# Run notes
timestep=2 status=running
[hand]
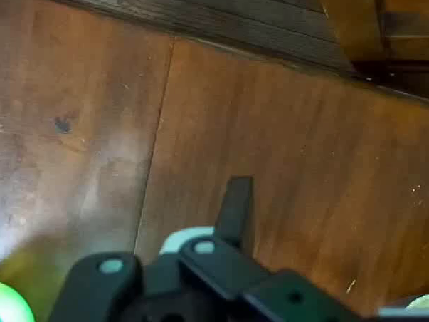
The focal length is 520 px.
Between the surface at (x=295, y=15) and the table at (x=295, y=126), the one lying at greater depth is the surface at (x=295, y=15).
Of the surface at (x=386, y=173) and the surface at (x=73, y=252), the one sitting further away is the surface at (x=73, y=252).
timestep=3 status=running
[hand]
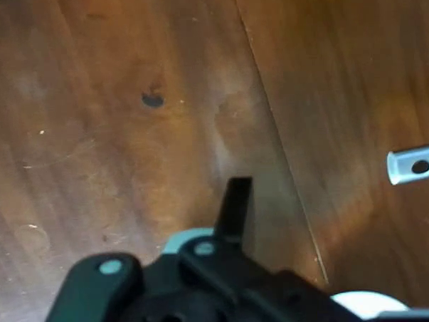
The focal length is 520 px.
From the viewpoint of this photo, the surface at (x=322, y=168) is 47.2 cm away.
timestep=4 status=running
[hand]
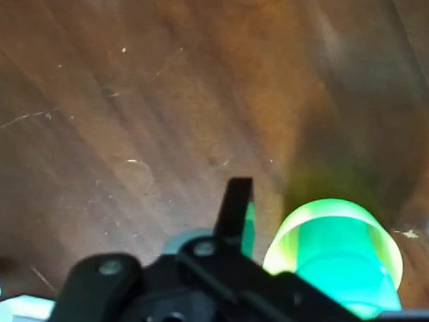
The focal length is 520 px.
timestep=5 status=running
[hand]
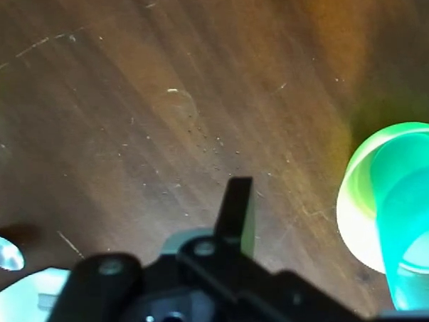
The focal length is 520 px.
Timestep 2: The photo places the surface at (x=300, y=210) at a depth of 48.8 cm.
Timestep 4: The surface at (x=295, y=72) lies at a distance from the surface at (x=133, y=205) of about 19.0 cm.
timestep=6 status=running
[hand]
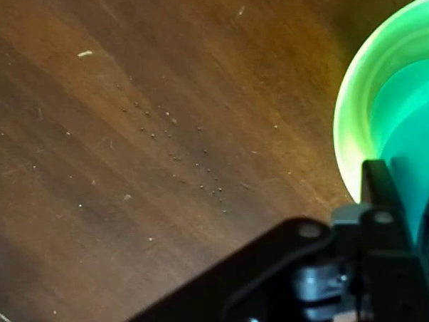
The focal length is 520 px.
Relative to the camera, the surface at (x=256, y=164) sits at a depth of 27.7 cm.
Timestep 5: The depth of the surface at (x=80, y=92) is 39.5 cm.
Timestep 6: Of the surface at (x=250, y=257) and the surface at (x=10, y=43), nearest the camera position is the surface at (x=250, y=257).
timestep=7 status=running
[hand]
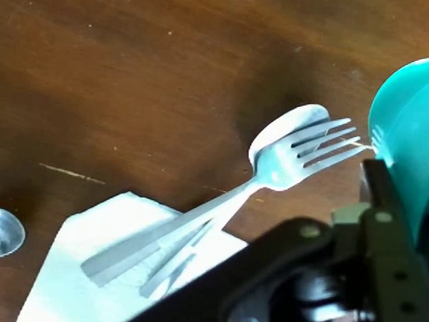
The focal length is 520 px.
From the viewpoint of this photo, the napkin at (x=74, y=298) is 33.6 cm away.
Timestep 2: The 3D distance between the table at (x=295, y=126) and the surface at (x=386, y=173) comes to 9.3 cm.
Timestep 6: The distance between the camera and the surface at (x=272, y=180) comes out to 27.8 cm.
